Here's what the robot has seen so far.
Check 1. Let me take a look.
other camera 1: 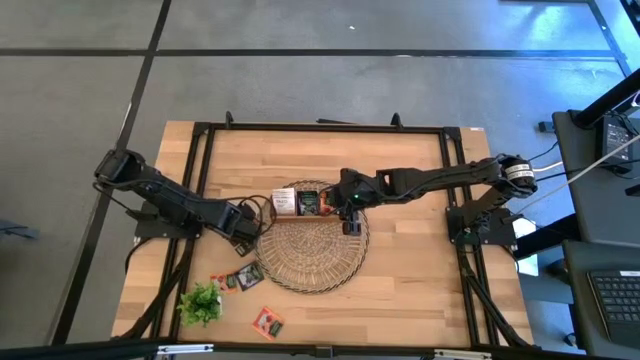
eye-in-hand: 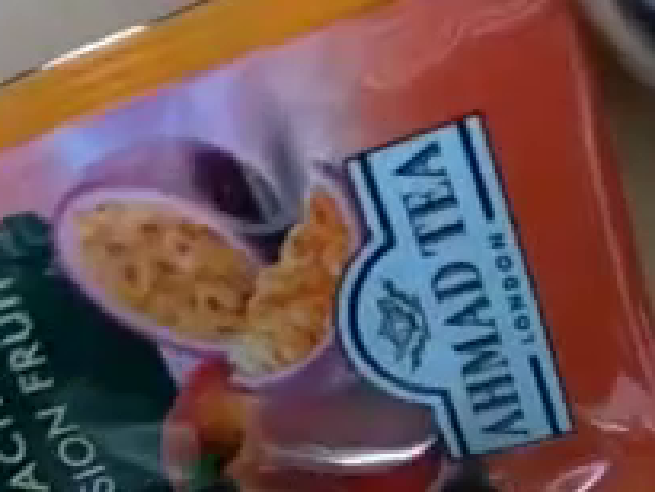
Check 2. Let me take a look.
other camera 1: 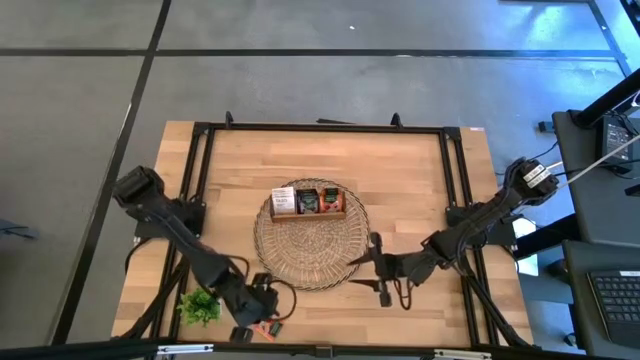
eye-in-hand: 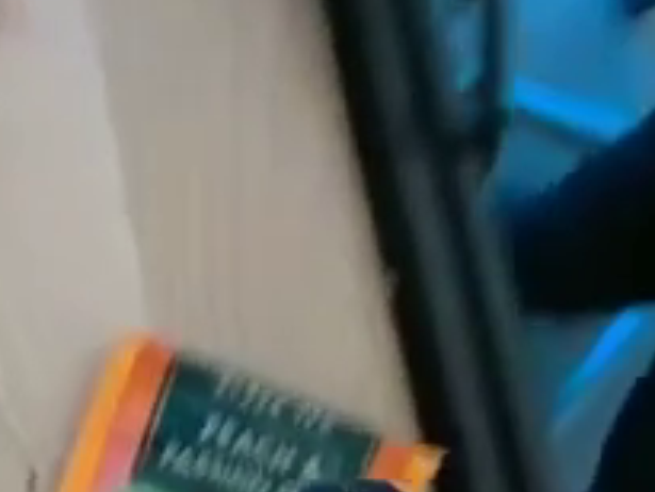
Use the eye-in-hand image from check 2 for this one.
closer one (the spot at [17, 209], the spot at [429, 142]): spot at [17, 209]
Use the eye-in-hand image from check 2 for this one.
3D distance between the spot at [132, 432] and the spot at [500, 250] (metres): 0.089
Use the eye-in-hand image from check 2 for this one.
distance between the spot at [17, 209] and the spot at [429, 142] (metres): 0.087
